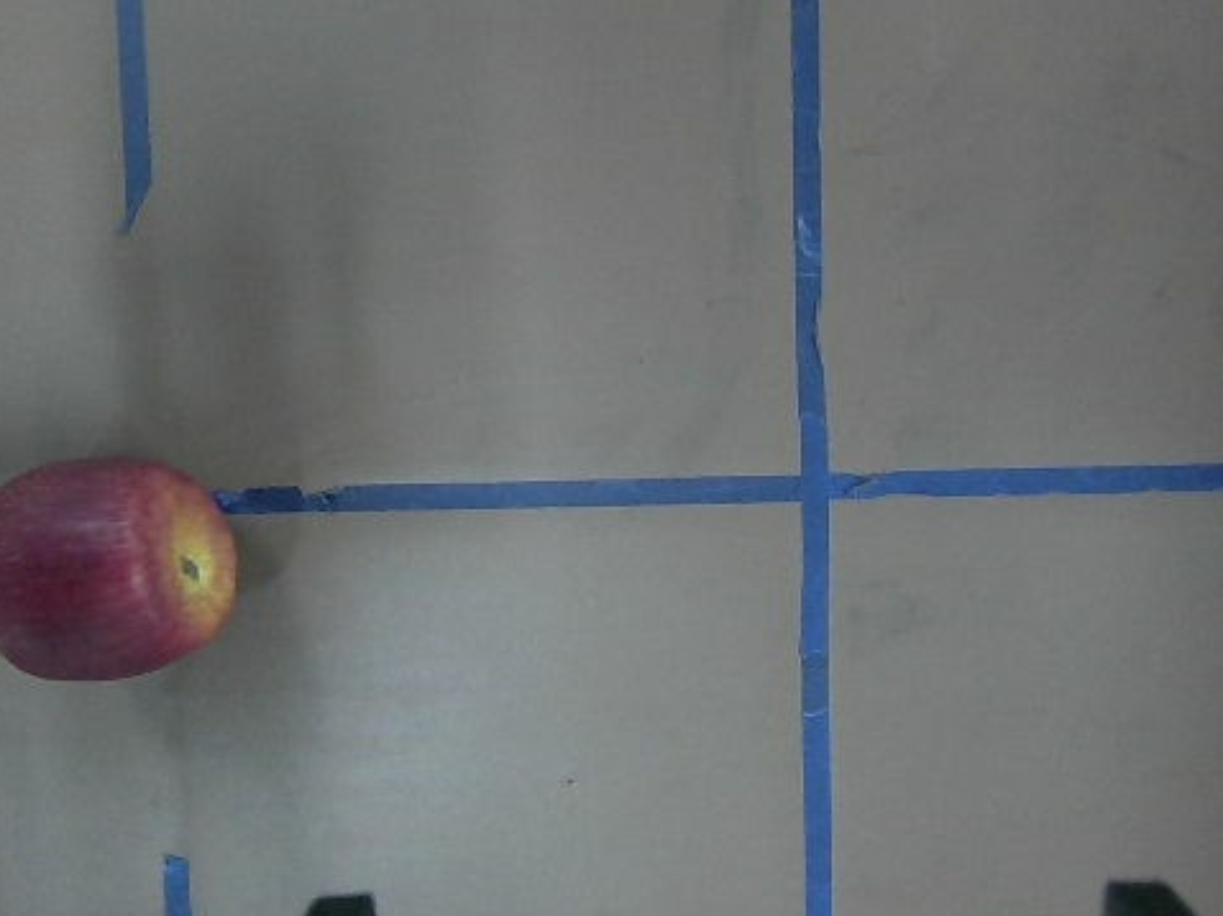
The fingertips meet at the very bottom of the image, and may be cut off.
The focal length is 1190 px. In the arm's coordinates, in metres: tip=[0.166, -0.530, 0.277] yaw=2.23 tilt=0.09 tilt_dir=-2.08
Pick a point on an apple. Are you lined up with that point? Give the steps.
Apple: at (103, 561)
Where the gripper would land: (707, 618)
Offset right in the picture ~ -0.194 m
Offset up in the picture ~ 0.032 m
Picture right, in the arm's axes = (cos(yaw), sin(yaw)) = (cos(2.23), sin(2.23)) = (-0.612, 0.790)
Picture up, in the arm's axes = (-sin(yaw), cos(yaw)) = (-0.790, -0.612)
Move = offset right * picture right + offset up * picture up = -0.194 * (-0.612, 0.790) + 0.032 * (-0.790, -0.612) = (0.093, -0.173) m
New position = tip + move = (0.166, -0.530) + (0.093, -0.173) = (0.259, -0.703) m
Length of the move = sqrt(0.093**2 + (-0.173)**2) = 0.196 m
Lined up (within 0.02 m)? 0.196 >= 0.02, so no
